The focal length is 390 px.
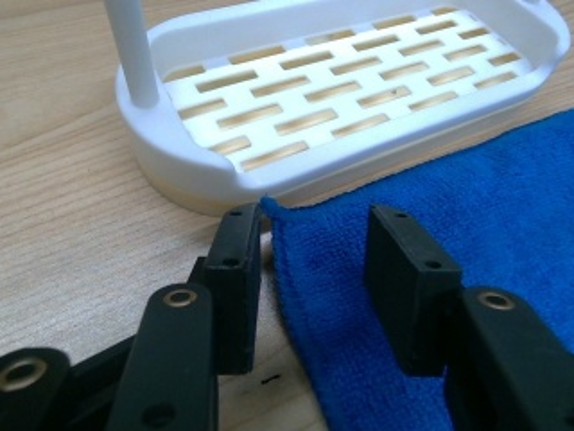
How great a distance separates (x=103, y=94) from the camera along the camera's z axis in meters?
0.137

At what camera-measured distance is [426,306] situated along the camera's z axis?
2.74 inches

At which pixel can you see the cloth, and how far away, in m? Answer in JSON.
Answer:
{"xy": [524, 207], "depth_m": 0.131}

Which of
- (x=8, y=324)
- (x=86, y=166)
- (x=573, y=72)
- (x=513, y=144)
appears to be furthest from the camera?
(x=573, y=72)

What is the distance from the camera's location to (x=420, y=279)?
6.9 cm

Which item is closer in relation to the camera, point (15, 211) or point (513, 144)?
point (15, 211)

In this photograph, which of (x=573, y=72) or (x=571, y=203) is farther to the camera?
(x=573, y=72)

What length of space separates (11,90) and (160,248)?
8.3 cm

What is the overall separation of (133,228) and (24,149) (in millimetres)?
47

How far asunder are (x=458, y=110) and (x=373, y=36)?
0.048 meters

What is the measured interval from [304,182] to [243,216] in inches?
1.05

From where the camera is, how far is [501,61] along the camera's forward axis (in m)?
0.155

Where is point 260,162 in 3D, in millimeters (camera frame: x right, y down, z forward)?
(-8, -16, 116)

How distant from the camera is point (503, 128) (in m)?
0.155

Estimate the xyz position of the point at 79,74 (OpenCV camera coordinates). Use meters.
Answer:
(-0.076, -0.052, 0.141)

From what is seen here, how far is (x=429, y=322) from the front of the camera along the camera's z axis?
0.070 metres

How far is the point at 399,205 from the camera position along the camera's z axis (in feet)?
0.398

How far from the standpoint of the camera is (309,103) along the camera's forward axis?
13.2cm
